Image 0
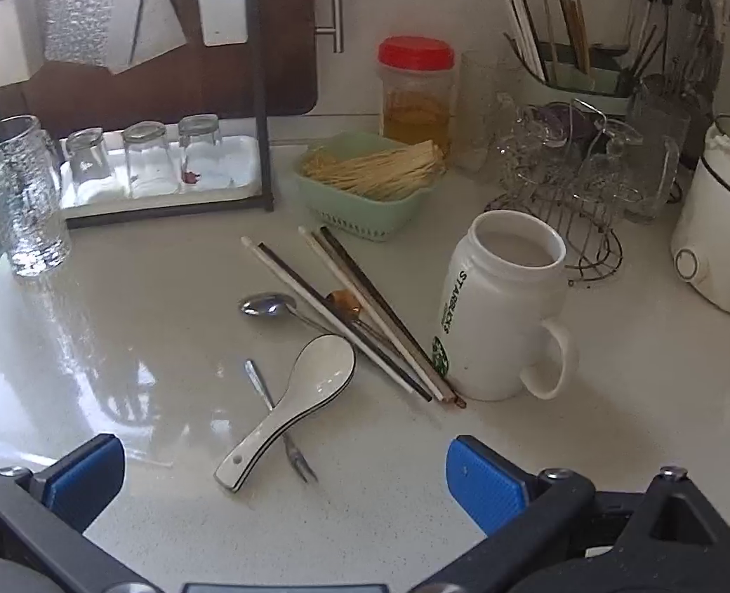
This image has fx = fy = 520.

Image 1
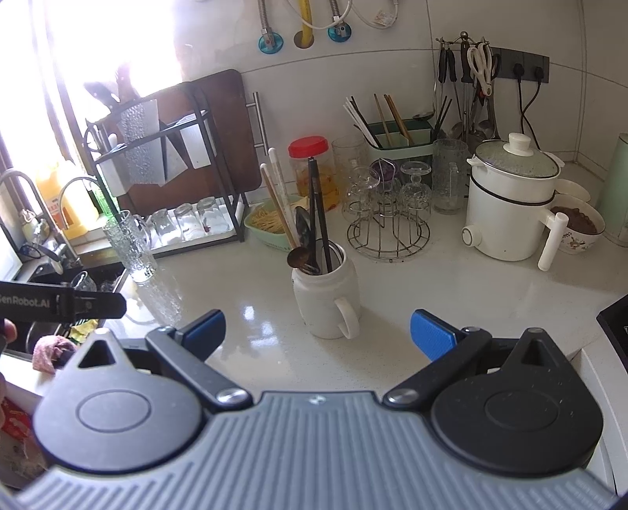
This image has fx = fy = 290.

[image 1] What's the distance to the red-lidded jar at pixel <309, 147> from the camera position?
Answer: 61.0 centimeters
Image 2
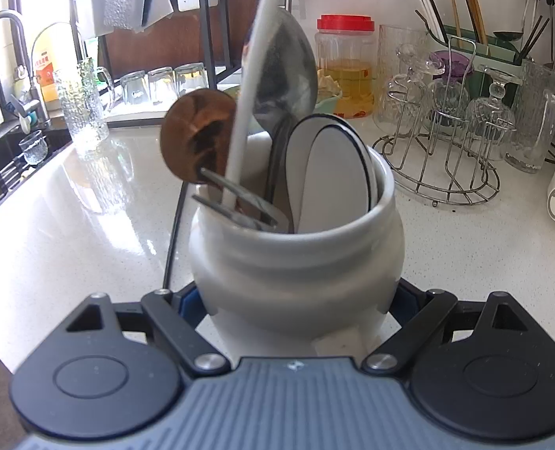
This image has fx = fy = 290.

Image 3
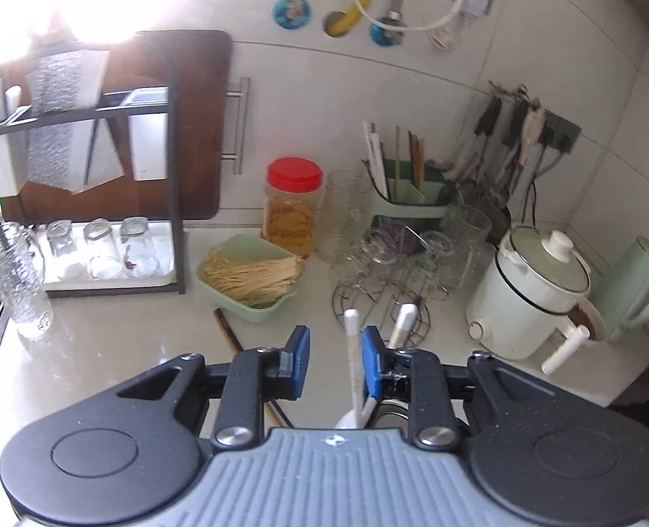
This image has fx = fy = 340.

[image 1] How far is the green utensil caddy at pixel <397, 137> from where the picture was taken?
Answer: 62.9 centimeters
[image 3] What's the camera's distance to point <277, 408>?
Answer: 40.1 centimeters
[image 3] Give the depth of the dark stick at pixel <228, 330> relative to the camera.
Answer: 47.3 centimeters
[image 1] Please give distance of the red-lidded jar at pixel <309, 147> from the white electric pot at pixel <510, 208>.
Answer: 42.6 centimeters
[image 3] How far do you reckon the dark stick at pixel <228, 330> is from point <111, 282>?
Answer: 20.9 centimeters
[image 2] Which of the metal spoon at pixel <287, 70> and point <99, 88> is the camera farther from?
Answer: point <99, 88>
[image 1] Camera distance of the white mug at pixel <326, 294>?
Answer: 35.1 centimeters
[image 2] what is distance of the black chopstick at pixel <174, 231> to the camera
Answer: 25.9 centimeters
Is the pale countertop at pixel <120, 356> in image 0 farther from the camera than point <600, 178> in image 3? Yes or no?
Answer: no
